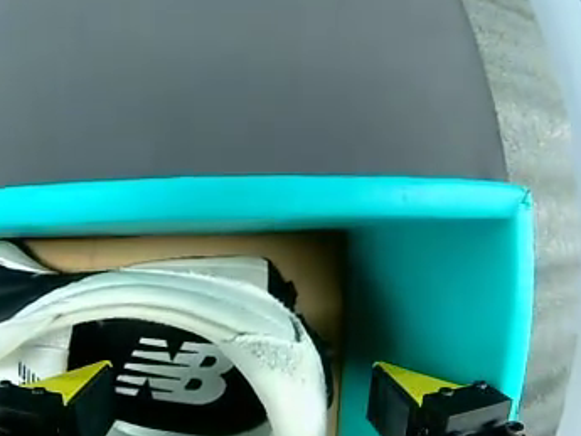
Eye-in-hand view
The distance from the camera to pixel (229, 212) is 6.4 centimetres.
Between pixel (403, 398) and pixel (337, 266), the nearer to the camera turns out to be pixel (403, 398).
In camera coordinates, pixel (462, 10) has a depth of 25.0 centimetres.
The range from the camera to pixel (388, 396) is 9.4 centimetres.
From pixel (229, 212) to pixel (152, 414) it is 12.3 centimetres.
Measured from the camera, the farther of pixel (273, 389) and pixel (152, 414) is pixel (152, 414).
